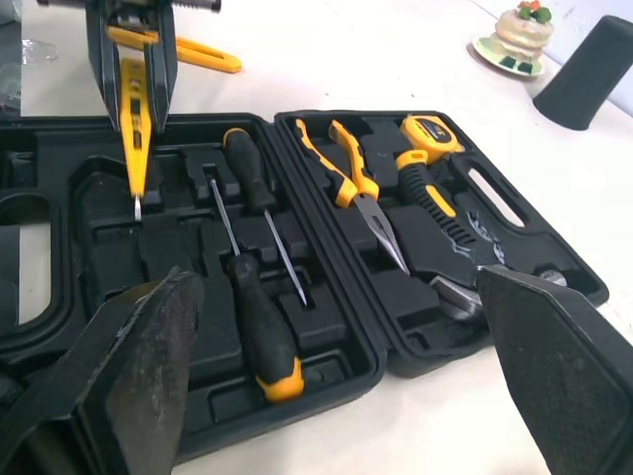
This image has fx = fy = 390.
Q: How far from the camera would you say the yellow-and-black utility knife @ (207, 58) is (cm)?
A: 39.7cm or so.
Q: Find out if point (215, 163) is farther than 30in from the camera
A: No.
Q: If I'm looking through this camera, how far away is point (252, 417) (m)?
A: Estimated at 0.170m.
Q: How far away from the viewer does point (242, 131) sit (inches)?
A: That's 11.7in.
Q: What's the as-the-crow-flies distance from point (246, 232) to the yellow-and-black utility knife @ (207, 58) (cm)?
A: Somewhere around 24.3cm.
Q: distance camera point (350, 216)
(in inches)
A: Approximately 10.6in.
